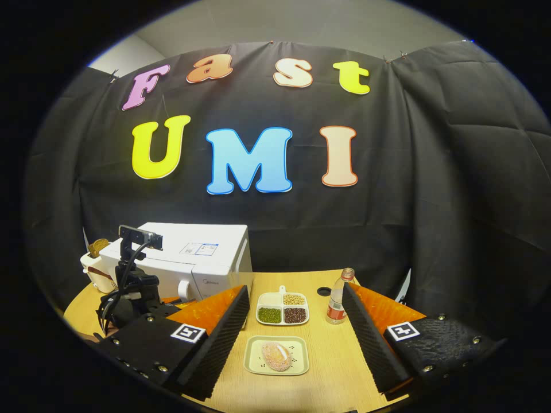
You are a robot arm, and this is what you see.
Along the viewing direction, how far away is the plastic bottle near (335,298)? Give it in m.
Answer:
Its depth is about 0.38 m.
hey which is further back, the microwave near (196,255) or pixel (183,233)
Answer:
Pixel (183,233) is deeper.
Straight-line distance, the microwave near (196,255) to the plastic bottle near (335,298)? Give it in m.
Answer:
I get 0.35 m.
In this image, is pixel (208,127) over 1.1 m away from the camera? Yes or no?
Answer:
no
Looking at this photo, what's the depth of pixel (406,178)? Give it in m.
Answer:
I'd say 0.62 m.
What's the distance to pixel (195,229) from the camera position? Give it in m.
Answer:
Roughly 0.56 m.
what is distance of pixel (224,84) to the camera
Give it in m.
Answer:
Around 0.62 m.
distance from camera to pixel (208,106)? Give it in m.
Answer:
It's about 0.64 m away.
